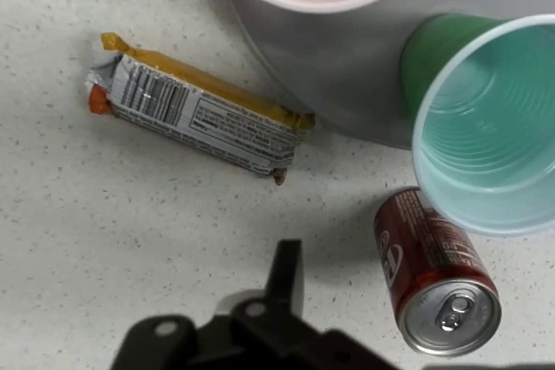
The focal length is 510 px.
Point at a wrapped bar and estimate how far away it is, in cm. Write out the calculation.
Position in the image: (200, 113)
Endpoints: (91, 68), (294, 152)
Size in the image = sqrt((294 - 91)**2 + (152 - 68)**2) = 220 px
True size ~ 12.2 cm
Distance from the camera = focal length * true size / size in the image = 510 * 12.2 / 220 = 28.3 cm
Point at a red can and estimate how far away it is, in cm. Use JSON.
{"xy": [426, 253], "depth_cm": 27.4}
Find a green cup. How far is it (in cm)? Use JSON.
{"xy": [522, 129], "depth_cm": 26.2}
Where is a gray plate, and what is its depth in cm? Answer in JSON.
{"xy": [346, 74], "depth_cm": 29.9}
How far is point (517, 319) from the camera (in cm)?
41.0
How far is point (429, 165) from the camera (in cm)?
22.6
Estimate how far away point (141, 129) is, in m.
0.312
